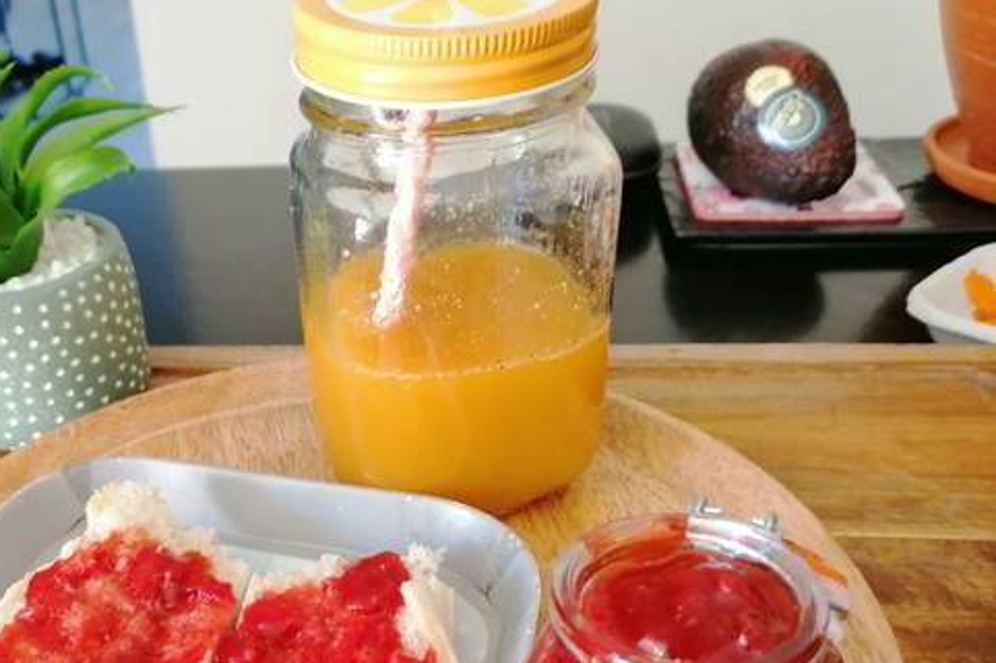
Prompt: How about the avocado, does it exceed 10cm across? Answer yes or no.
Response: No

Prompt: Which is further off, the white polka dot plant pot @ (32, 348) or the avocado?
Response: That would be the avocado.

Prompt: length the pink coaster @ (825, 211) please
No need to be exact.
Response: 9cm end to end.

